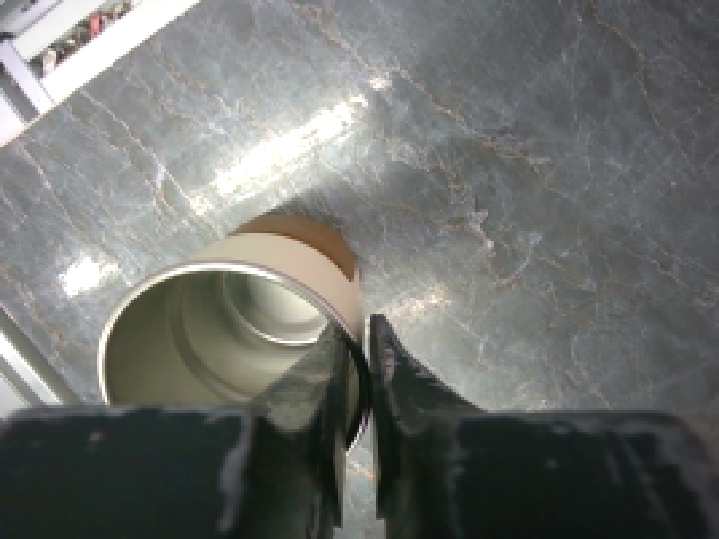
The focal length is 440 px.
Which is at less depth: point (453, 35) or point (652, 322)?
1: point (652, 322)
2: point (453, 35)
2
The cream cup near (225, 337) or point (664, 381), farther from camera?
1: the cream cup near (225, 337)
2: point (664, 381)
2
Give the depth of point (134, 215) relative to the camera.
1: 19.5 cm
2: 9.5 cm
1
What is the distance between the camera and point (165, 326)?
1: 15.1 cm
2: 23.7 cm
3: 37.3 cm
1
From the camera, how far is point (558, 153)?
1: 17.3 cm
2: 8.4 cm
1
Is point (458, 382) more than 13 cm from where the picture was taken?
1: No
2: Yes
2
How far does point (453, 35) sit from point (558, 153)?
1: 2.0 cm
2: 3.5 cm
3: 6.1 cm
3
